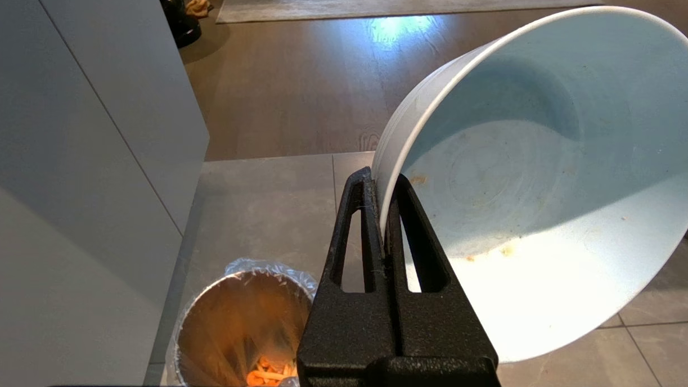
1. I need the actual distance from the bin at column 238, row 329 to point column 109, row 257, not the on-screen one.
A straight line from the bin at column 238, row 329 to point column 109, row 257 would be 226 millimetres long.
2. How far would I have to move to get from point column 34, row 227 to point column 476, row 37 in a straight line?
The segment joining point column 34, row 227 and point column 476, row 37 has a length of 1748 millimetres.
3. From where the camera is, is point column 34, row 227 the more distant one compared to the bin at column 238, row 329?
no
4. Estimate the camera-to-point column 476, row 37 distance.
The z-distance from the camera to point column 476, row 37 is 1680 millimetres.
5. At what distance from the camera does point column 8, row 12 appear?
In camera coordinates, point column 8, row 12 has a depth of 406 millimetres.
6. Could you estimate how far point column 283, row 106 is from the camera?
From where the picture was taken, point column 283, row 106 is about 1329 millimetres away.
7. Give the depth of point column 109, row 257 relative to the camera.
Measured from the camera, point column 109, row 257 is 559 millimetres away.
